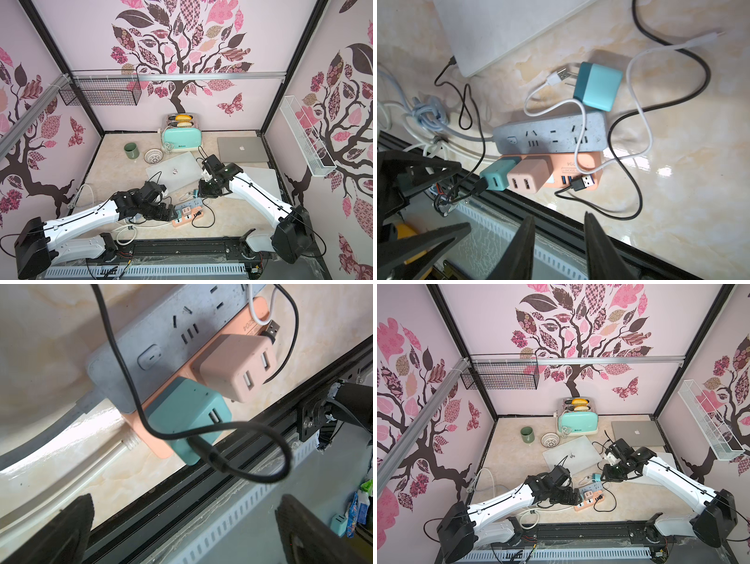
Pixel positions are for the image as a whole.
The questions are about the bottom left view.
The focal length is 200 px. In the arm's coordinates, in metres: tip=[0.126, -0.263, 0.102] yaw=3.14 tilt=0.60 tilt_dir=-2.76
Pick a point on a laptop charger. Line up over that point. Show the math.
Laptop charger: pixel (182, 411)
Where the gripper would land: (127, 440)
Gap right in the image ~ 0.018 m
Gap up in the image ~ 0.035 m
Image right, in the arm's axes = (cos(yaw), sin(yaw)) = (cos(3.14), sin(3.14)) = (-1.000, 0.002)
Image up, in the arm's axes = (-sin(yaw), cos(yaw)) = (-0.002, -1.000)
Move = gap right * image right + gap up * image up = 0.018 * (-1.000, 0.002) + 0.035 * (-0.002, -1.000) = (-0.018, -0.035) m
Goal = tip + move = (0.126, -0.263) + (-0.018, -0.035) = (0.108, -0.298) m
Distance to move = sqrt((-0.018)**2 + (-0.035)**2) = 0.039 m
Lined up before moving (within 0.02 m)? 0.039 >= 0.02, so no
